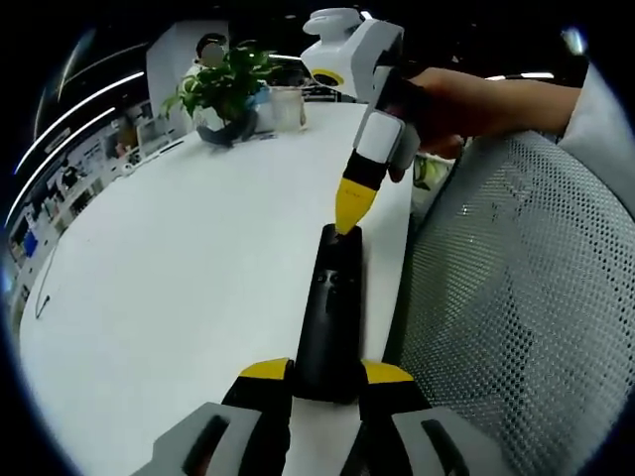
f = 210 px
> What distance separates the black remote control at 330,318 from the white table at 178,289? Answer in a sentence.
distance from the black remote control at 330,318 to the white table at 178,289 is roughly 15.3 cm
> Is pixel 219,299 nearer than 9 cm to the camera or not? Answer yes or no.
No.
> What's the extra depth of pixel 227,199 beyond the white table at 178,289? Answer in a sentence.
Along the depth axis, pixel 227,199 lies beyond the white table at 178,289 by 10.3 cm.
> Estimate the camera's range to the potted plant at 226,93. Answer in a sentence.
Along the camera's viewing axis, the potted plant at 226,93 is 40.5 cm out.
